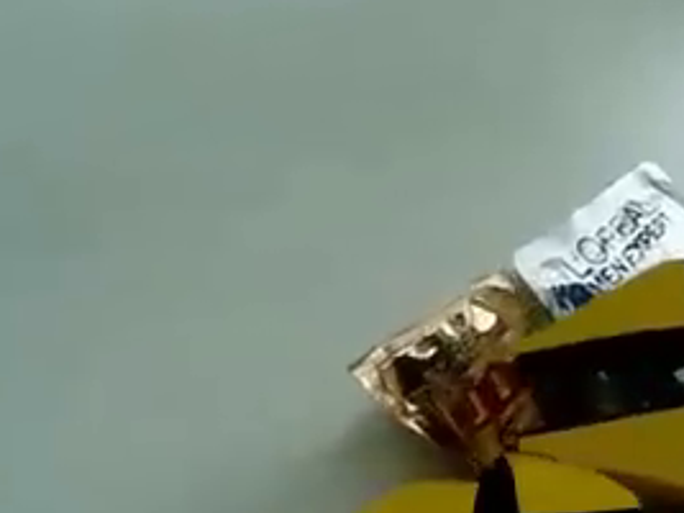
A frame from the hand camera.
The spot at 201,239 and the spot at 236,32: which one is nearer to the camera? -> the spot at 201,239
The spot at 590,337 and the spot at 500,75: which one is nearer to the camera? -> the spot at 590,337
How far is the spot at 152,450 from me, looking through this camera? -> 12.0 cm
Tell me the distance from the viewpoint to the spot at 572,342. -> 12.4 cm
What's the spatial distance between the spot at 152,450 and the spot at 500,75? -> 21.3 cm
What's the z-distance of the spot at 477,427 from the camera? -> 12.3 cm
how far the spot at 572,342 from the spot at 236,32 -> 19.1 cm
